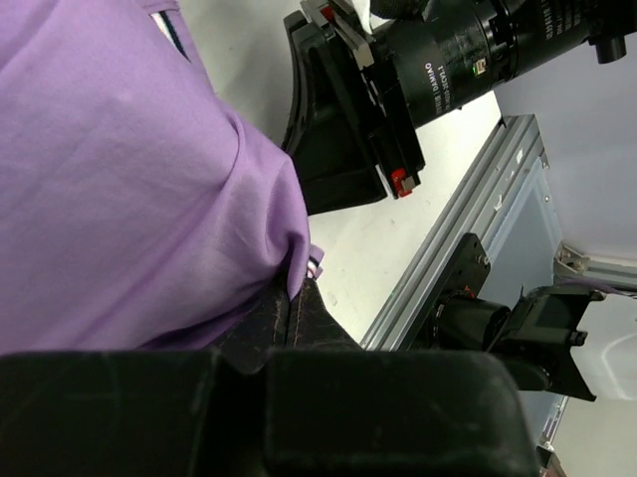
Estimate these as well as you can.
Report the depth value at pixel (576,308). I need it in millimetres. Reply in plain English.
Roughly 307 millimeters.
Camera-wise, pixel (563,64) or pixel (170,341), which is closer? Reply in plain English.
Pixel (170,341) sits closer.
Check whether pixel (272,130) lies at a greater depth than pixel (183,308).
yes
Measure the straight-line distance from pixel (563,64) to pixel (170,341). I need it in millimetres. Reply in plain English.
The distance is about 497 millimeters.
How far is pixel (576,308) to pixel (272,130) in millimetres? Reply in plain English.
It comes to 273 millimeters.
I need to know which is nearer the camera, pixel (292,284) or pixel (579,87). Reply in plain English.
Going with pixel (292,284).
